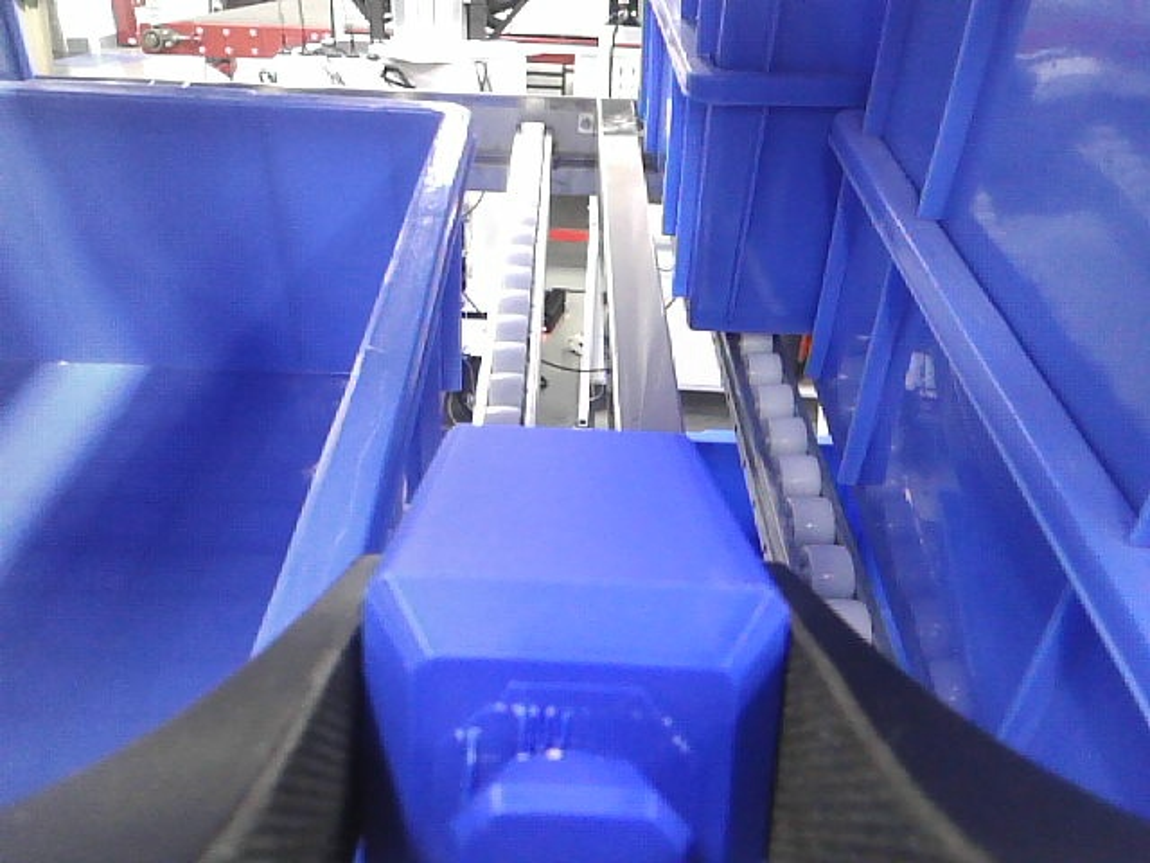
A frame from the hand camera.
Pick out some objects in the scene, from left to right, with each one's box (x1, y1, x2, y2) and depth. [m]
1. roller conveyor rail: [474, 122, 552, 426]; 0.573 m
2. roller conveyor rail: [715, 334, 893, 654]; 0.489 m
3. blue plastic bin: [810, 0, 1150, 816]; 0.310 m

